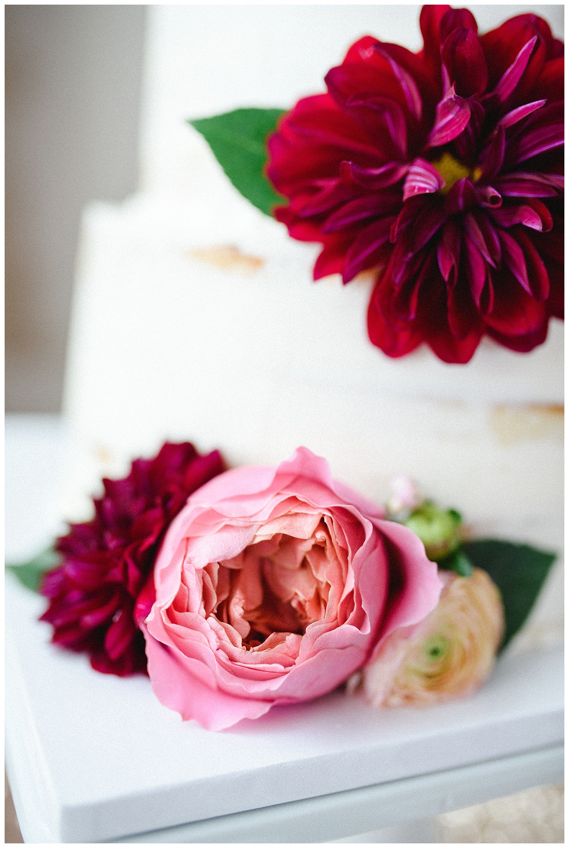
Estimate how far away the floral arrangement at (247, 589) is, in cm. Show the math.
Edges: (92, 503), (481, 685)
True size ≈ 14.1 cm
Size in pixels = √((481 - 92)² + (685 - 503)²) = 429 px
Focal length ≈ 820 px
Depth = focal length · true size / size in pixels = 820 · 14.1 / 429 = 27.0 cm
